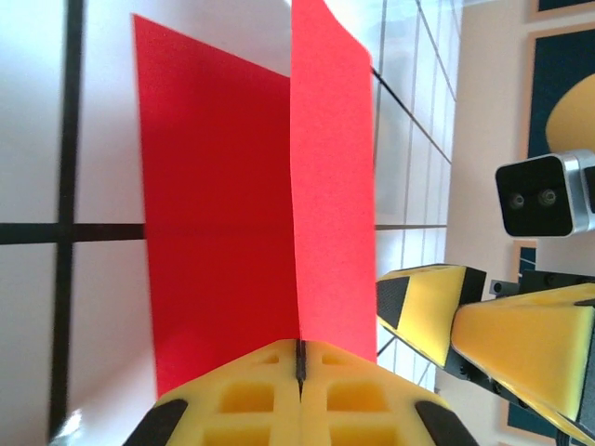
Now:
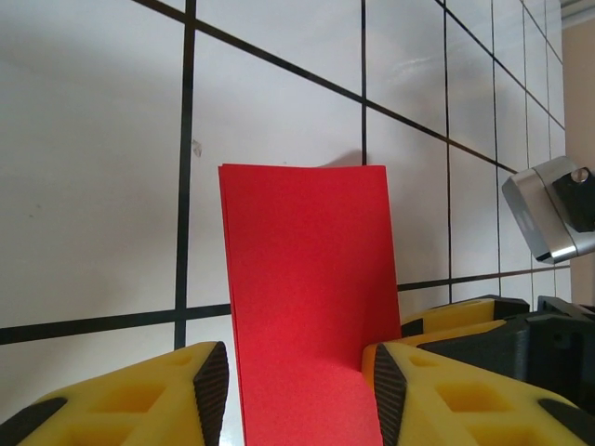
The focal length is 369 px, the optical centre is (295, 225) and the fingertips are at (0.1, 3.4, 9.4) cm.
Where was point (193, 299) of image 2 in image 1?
[86, 212]
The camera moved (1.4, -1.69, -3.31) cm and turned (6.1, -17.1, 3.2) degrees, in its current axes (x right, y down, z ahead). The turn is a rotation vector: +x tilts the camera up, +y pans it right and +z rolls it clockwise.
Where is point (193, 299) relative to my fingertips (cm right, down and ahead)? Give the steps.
Same point in image 1: (86, 212)
Lens distortion: small
With the camera's turn undone = (86, 212) rotated by (-6.1, 17.1, -3.2) degrees = (214, 258)
Shift in y = 258 - 299 = -41 px
Pixels from centre = 258 - 225 = 33 px
Depth = (focal length · move down - pixels from centre · move ahead) / shift = (369 · (-1.69) - 33 · (-3.31)) / (-41) = (-623.61 - (-109.23)) / (-41) = -514.38 / (-41) = 12.5 cm
Right of the camera = (x - centre x) · depth / focal length = (193 - 295) · 12.5 / 369 = -3.5 cm
Down from the camera = (y - centre y) · depth / focal length = (299 - 225) · 12.5 / 369 = 2.5 cm
Offset = (right, down, depth) - fingertips = (-3.5, 2.5, 12.5) - (0.1, 3.4, 9.4) = (-3.6, -0.9, 3.1) cm
Between the fingers? no
